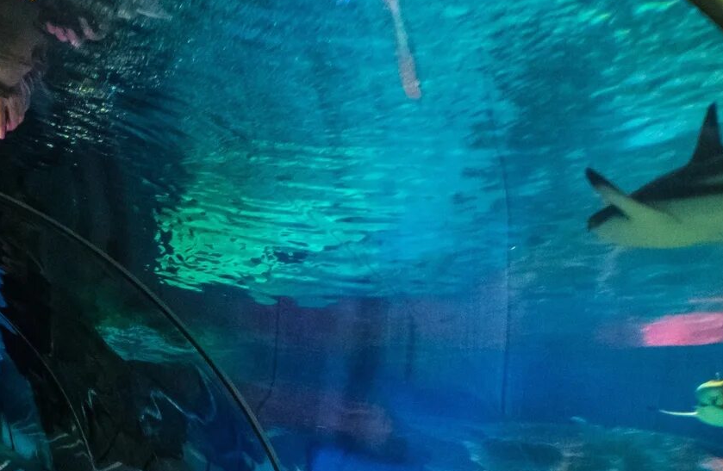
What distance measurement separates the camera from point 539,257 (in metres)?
3.20

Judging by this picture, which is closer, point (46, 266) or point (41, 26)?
point (41, 26)

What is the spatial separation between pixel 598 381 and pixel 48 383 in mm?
6258

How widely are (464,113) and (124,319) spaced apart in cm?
353

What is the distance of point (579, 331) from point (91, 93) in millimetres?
2052

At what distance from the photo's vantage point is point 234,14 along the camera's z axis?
3276 millimetres

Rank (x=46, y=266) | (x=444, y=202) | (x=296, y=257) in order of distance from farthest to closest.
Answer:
(x=46, y=266)
(x=296, y=257)
(x=444, y=202)

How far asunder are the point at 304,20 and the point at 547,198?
853 mm

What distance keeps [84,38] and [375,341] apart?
4.79 feet

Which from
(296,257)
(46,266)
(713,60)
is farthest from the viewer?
(46,266)

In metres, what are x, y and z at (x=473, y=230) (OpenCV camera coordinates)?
(0.34, -0.01, 3.36)

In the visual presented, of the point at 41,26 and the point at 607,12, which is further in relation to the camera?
the point at 41,26

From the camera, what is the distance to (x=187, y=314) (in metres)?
5.23

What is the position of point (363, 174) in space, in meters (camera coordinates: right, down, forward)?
(0.00, -0.20, 3.54)

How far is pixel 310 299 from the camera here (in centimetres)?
417

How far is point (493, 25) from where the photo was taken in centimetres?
288

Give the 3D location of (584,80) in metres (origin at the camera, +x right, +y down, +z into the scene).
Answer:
(0.57, -0.40, 2.90)

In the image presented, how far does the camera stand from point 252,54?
3.42 meters

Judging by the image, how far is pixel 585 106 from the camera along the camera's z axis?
2937 millimetres

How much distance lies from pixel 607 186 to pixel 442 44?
58cm

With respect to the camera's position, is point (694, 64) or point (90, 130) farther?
point (90, 130)

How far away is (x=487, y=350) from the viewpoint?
3483 millimetres

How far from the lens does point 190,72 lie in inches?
145
